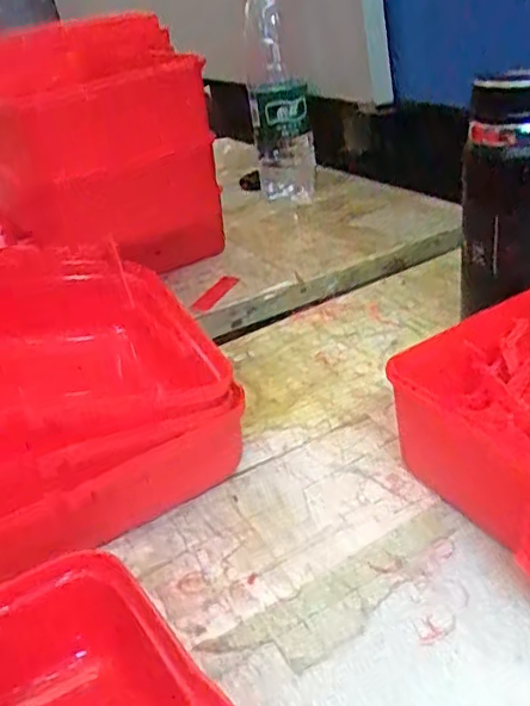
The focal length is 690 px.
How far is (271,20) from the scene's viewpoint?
0.959m

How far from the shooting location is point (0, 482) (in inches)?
15.81

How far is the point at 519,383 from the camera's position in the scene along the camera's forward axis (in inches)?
20.29

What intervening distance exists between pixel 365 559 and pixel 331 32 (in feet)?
2.435

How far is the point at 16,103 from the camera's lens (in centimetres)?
67.0

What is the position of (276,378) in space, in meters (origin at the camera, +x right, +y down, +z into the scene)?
(0.011, 0.024, 0.650)

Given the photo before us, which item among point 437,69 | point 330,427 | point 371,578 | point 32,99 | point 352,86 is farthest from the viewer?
point 437,69

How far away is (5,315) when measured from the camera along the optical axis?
584 millimetres

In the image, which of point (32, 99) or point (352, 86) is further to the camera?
point (352, 86)

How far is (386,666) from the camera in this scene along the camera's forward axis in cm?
37.4

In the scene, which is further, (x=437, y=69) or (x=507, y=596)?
(x=437, y=69)

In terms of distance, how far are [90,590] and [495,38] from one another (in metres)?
1.060

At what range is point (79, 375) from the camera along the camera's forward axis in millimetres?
623

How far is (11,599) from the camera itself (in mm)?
366

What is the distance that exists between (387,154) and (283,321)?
1.896 feet

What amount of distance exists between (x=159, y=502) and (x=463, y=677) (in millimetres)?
225

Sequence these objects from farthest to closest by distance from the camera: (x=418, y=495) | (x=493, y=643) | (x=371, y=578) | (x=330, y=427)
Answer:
(x=330, y=427), (x=418, y=495), (x=371, y=578), (x=493, y=643)

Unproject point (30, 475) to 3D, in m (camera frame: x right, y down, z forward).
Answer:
(-0.139, 0.073, 0.408)

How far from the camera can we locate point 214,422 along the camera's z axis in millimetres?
469

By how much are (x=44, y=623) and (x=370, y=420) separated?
30.5 centimetres

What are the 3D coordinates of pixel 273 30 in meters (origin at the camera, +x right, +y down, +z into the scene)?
(0.013, -0.461, 0.974)

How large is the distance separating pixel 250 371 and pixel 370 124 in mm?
621

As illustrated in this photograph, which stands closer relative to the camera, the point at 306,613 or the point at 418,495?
the point at 306,613
